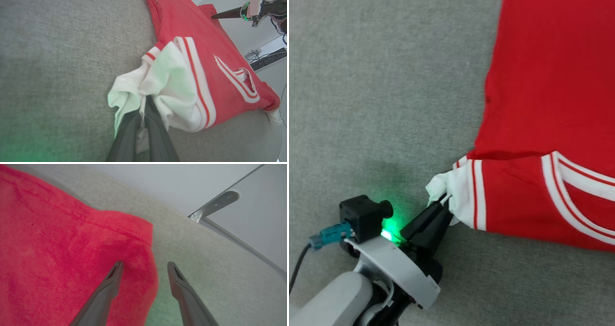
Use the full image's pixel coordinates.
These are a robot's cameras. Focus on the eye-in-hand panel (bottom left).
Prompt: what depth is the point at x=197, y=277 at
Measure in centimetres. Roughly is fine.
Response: 16

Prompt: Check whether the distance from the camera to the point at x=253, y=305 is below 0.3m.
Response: yes

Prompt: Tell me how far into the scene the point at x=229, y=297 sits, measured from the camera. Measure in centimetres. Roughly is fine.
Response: 18

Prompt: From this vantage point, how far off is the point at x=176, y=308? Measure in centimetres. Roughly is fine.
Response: 15

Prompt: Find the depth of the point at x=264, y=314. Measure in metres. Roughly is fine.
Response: 0.20

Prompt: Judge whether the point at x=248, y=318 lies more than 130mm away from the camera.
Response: yes

